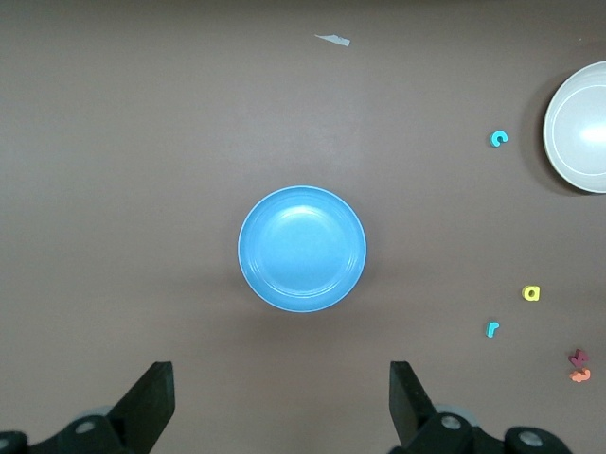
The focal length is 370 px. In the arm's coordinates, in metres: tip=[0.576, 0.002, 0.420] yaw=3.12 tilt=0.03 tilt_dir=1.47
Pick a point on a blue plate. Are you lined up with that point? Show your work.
Blue plate: at (301, 243)
Where the gripper would land: (300, 238)
Gap right in the picture ≈ 0.001 m
Gap up in the picture ≈ -0.009 m
Picture right, in the arm's axes = (cos(yaw), sin(yaw)) = (cos(3.12), sin(3.12)) = (-1.000, 0.022)
Picture up, in the arm's axes = (-sin(yaw), cos(yaw)) = (-0.022, -1.000)
Move = gap right × picture right + gap up × picture up = 0.001 × (-1.000, 0.022) + (-0.009) × (-0.022, -1.000) = (-0.001, 0.009) m
Goal = tip + move = (0.576, 0.002) + (-0.001, 0.009) = (0.575, 0.011) m
Distance to move = √((-0.001)² + 0.009²) = 0.009 m
Lined up (within 0.02 m)? 0.009 < 0.02, so yes
